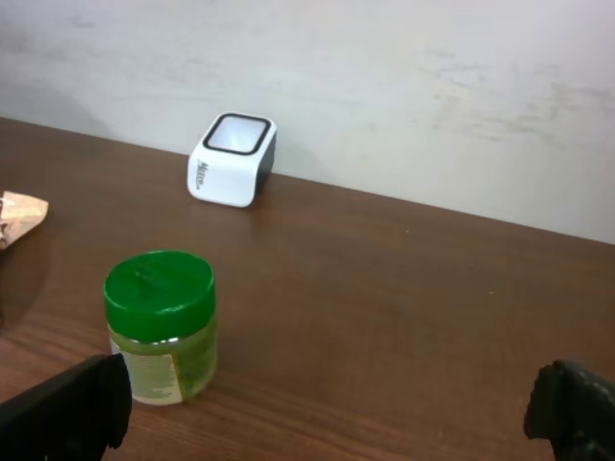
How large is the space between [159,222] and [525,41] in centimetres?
48.6

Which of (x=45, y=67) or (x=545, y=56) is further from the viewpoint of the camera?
(x=45, y=67)

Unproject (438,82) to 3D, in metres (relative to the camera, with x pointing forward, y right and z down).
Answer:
(0.534, 0.172, -0.193)

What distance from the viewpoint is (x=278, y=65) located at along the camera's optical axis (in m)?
0.583

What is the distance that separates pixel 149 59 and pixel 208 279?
49.5 centimetres

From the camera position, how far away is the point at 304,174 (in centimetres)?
65.0

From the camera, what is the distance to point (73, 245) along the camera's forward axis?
43.8 cm

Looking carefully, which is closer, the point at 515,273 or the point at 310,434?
the point at 310,434

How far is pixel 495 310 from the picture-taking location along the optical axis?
0.411 meters

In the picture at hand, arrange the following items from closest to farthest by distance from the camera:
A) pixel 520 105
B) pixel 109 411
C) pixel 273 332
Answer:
pixel 109 411
pixel 273 332
pixel 520 105

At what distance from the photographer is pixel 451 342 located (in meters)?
0.364

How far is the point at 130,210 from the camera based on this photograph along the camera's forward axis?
51.2 centimetres

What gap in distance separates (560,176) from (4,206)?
669 mm

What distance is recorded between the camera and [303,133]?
620 millimetres

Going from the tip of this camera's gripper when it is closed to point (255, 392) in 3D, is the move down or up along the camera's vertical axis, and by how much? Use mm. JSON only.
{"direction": "down", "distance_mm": 82}

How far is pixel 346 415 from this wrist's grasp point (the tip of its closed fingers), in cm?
21.9

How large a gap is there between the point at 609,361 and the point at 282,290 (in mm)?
306

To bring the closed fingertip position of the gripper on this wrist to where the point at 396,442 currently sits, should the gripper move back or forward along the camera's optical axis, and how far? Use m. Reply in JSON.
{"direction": "forward", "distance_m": 0.180}

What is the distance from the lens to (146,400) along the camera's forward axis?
27.7 centimetres

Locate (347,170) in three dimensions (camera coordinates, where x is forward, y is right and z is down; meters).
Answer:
(0.628, 0.062, -0.090)

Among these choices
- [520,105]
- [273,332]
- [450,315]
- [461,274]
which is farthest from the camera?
[520,105]

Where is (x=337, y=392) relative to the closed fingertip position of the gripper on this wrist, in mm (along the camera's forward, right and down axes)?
(212, 19, 85)

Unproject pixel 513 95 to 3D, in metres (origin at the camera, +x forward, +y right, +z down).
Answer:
(0.515, 0.262, -0.172)

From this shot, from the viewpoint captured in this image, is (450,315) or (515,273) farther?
(515,273)

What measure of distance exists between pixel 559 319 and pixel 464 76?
0.314 meters

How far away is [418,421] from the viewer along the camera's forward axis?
290 mm

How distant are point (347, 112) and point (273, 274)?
0.921 feet
